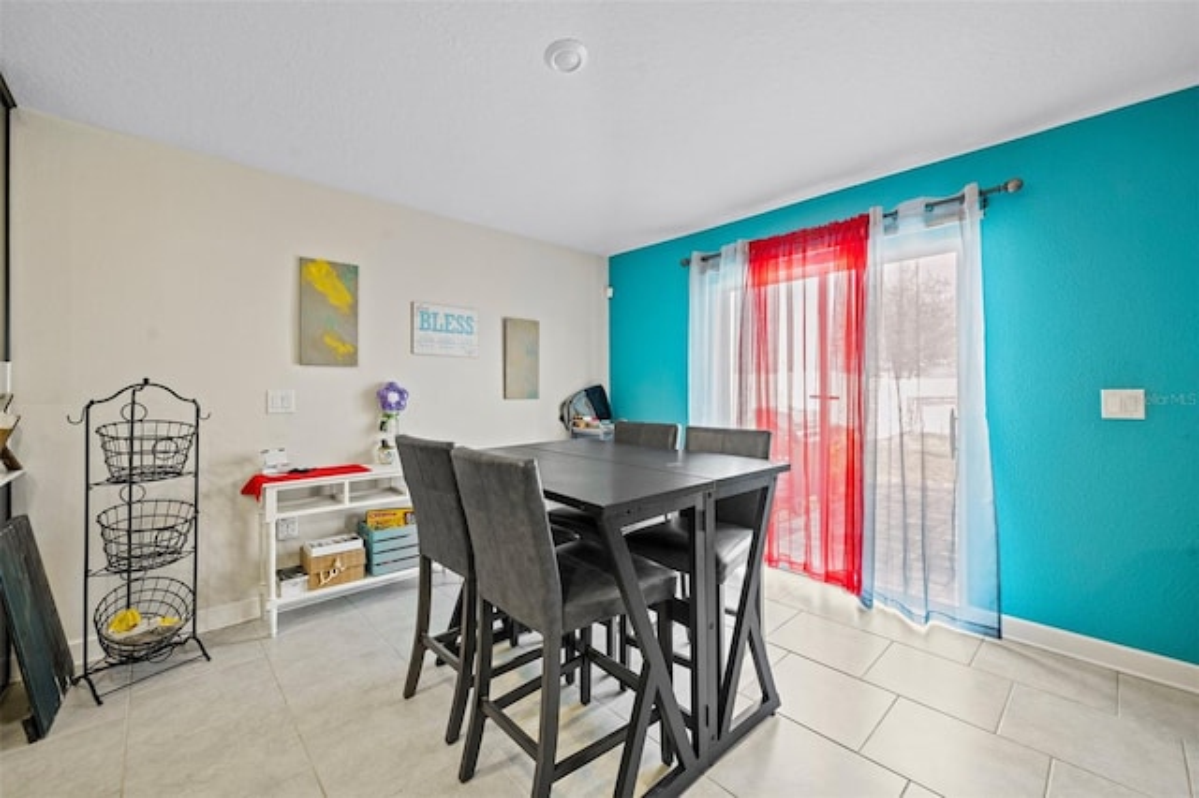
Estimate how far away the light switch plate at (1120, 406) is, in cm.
216.8
